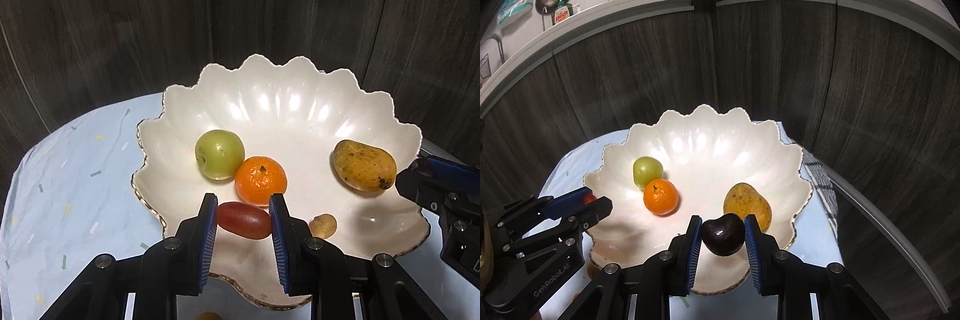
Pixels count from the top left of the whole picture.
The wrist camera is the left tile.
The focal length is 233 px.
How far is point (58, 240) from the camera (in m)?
0.173
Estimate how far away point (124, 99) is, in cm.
44.1
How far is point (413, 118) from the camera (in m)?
0.349
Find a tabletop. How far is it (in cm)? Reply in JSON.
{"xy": [68, 194], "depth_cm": 21.4}
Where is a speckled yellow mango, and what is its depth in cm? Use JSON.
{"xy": [364, 165], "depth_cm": 20.4}
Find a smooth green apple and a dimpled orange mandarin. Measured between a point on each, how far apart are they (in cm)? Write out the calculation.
Smooth green apple: at (219, 153), depth ≈ 20.9 cm
Dimpled orange mandarin: at (261, 179), depth ≈ 19.7 cm
Gap across the image ≈ 4.2 cm
Depth gap = 20.9 - 19.7 = 1.2 cm
Straight-line distance = √(gap across the image² + depth gap²) = √(4.2² + 1.2²) = 4.4 cm
